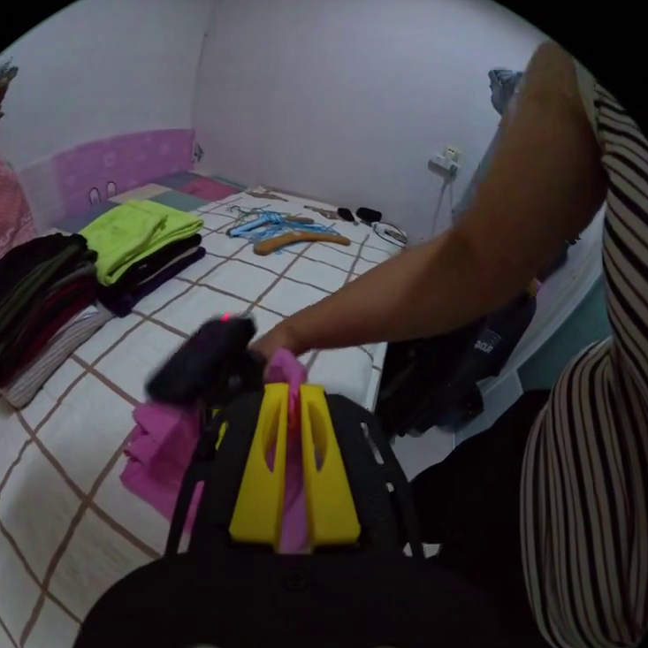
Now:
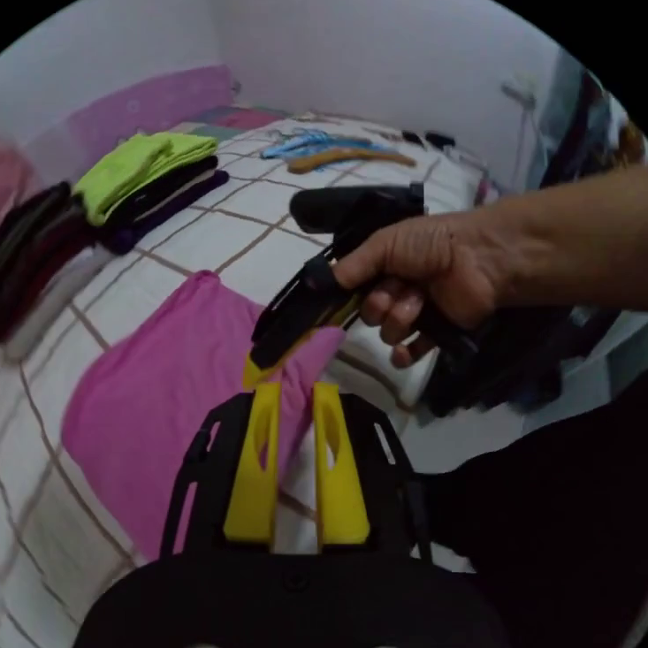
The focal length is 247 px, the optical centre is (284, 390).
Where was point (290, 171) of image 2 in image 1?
[255, 252]
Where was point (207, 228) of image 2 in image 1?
[198, 301]
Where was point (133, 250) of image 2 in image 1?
[133, 313]
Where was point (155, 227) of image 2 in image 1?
[149, 293]
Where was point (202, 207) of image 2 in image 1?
[189, 280]
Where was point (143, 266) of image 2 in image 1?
[148, 329]
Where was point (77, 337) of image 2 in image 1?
[89, 387]
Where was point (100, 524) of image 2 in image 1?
[151, 549]
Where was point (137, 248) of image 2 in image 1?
[136, 311]
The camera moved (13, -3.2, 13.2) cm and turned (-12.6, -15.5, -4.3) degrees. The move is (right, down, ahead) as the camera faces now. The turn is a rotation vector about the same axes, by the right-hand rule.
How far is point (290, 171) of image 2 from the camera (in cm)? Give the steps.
In image 1: (255, 252)
Lens distortion: too large to triangulate
Estimated depth ≈ 57.1 cm
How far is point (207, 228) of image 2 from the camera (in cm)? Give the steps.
In image 1: (198, 301)
Lens distortion: too large to triangulate
Estimated depth ≈ 47.1 cm
